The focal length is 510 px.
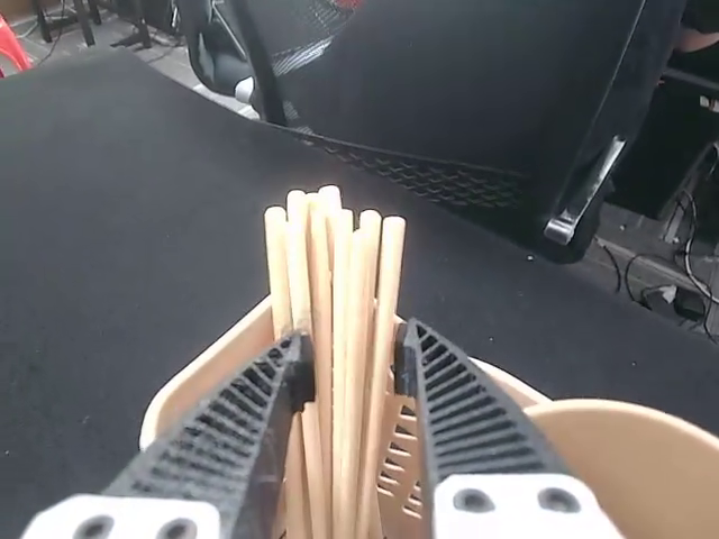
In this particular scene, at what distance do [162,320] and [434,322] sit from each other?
17.0 cm

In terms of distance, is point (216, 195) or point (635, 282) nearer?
point (216, 195)

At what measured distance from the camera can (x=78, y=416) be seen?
0.274m

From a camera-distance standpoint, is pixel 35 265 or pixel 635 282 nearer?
pixel 35 265

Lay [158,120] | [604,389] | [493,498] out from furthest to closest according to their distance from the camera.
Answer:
[158,120], [604,389], [493,498]

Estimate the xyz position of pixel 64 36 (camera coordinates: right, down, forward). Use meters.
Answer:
(-1.153, -0.900, 2.043)

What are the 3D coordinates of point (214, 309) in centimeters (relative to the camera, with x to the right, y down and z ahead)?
(-8.8, 3.0, 32.2)

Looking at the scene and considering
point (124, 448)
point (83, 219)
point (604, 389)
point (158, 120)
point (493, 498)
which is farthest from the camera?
point (158, 120)

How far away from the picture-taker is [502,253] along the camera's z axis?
37.4 centimetres

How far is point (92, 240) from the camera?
0.348 m

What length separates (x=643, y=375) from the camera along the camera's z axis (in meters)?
0.317

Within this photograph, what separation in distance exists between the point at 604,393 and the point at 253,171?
29.4 cm

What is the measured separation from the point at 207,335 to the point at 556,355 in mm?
218

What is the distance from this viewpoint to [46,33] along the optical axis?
199.3cm

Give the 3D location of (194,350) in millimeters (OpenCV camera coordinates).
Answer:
(-94, 53, 305)

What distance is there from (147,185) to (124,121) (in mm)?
86

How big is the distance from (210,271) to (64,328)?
3.58 inches

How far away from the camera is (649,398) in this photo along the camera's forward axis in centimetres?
30.8

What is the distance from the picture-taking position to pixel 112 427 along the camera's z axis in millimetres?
272

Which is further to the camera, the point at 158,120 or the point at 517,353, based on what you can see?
the point at 158,120

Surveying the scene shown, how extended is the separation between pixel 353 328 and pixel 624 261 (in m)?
1.309

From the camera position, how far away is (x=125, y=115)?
1.443ft

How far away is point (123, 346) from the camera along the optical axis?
30.1cm
